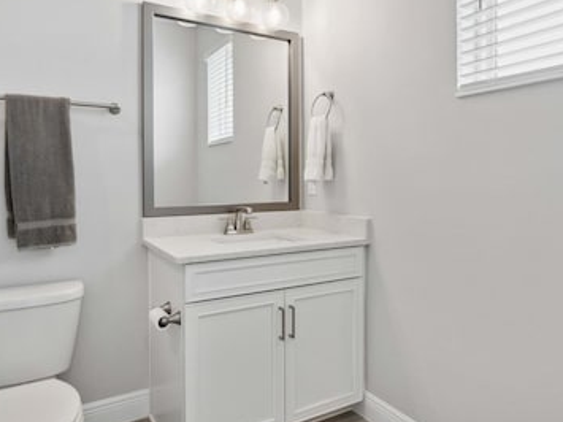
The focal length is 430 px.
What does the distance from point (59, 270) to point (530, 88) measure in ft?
6.54

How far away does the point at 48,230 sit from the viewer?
1.81 meters

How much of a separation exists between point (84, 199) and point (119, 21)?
86cm

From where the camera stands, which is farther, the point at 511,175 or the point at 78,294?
the point at 78,294

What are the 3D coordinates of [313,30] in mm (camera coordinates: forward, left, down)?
(2426, -179, -1050)

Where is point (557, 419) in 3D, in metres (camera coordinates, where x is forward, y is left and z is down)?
(1.49, -0.87, 0.65)

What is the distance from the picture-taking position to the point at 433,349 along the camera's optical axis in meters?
1.88

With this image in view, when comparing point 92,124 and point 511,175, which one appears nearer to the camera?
point 511,175

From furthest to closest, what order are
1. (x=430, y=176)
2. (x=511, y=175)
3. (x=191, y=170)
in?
(x=191, y=170) → (x=430, y=176) → (x=511, y=175)

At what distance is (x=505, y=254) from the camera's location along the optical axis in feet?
5.19

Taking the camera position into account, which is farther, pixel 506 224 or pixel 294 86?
pixel 294 86

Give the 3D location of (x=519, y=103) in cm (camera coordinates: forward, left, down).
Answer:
(148, -80, -37)

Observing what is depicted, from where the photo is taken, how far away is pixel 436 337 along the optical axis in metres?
1.86

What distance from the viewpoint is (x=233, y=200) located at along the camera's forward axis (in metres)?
2.36

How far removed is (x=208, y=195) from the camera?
227 cm

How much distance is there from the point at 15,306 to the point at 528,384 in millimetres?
1867

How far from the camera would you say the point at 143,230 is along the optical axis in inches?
82.6

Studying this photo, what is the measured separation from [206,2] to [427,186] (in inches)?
56.0

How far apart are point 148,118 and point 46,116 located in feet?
1.46

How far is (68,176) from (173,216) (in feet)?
1.76

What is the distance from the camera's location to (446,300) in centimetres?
180

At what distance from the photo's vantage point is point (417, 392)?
1.96 metres

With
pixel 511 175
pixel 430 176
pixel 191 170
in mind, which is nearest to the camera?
pixel 511 175
